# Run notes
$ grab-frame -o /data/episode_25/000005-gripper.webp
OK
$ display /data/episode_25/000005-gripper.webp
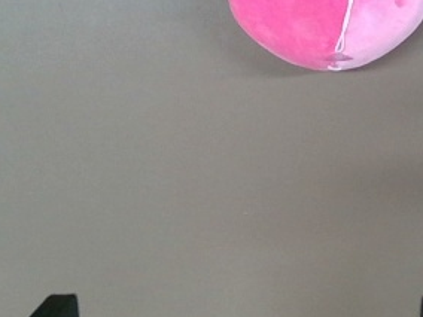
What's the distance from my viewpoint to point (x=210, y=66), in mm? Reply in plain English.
From where the picture was taken, point (x=210, y=66) is about 629 millimeters away.
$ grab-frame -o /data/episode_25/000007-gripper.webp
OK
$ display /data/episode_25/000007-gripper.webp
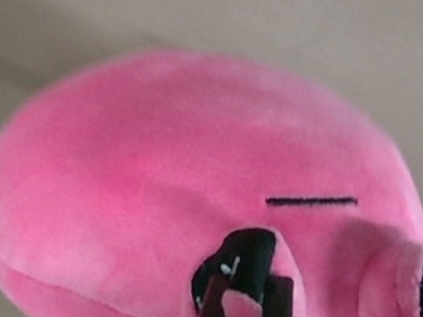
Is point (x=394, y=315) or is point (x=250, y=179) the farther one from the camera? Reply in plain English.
Of point (x=394, y=315) and point (x=250, y=179), the one with the larger depth is point (x=250, y=179).
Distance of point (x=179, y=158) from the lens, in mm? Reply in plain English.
Along the camera's viewing axis, point (x=179, y=158) is 243 millimeters out.
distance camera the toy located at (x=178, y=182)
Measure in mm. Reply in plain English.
The estimated depth of the toy located at (x=178, y=182) from the camera is 232 millimeters.
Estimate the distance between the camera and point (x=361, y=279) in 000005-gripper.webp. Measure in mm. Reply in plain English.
The estimated depth of point (x=361, y=279) in 000005-gripper.webp from the camera is 662 millimeters.
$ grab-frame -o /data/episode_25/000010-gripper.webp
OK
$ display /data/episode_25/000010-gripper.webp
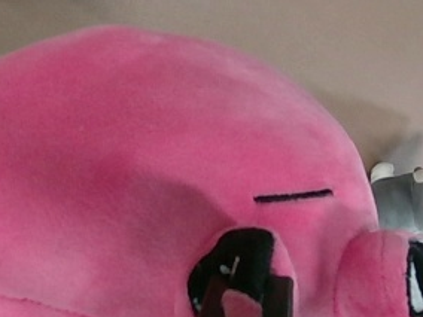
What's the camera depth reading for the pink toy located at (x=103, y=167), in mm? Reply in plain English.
The pink toy located at (x=103, y=167) sits 191 millimeters from the camera.
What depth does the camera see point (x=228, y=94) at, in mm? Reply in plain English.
The camera's distance to point (x=228, y=94) comes out to 201 millimeters.
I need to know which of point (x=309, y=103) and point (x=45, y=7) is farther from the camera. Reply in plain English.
Comparing point (x=309, y=103) with point (x=45, y=7), the object at greater depth is point (x=45, y=7).
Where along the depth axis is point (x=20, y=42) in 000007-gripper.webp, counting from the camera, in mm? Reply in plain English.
Point (x=20, y=42) in 000007-gripper.webp is at a depth of 492 millimeters.
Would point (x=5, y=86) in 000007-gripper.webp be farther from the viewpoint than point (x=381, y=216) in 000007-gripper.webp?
yes
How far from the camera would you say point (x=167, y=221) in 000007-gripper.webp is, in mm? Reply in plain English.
The distance from the camera to point (x=167, y=221) in 000007-gripper.webp is 219 millimeters.
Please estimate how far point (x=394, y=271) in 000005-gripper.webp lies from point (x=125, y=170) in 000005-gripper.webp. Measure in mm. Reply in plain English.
A straight line from point (x=394, y=271) in 000005-gripper.webp to point (x=125, y=170) in 000005-gripper.webp would be 326 millimeters long.
